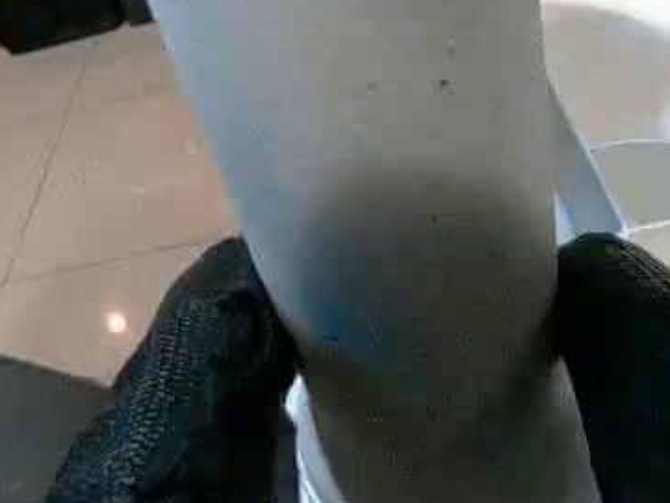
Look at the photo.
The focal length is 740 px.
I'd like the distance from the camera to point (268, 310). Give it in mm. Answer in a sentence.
The depth is 90 millimetres.
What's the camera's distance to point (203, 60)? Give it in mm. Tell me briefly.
70 millimetres from the camera.
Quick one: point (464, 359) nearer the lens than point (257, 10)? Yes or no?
no
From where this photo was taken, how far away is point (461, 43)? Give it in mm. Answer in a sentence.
It's roughly 66 millimetres from the lens.
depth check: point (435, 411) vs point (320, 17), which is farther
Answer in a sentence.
Point (435, 411) is the more distant one.
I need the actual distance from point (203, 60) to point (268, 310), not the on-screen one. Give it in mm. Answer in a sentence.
I get 32 millimetres.
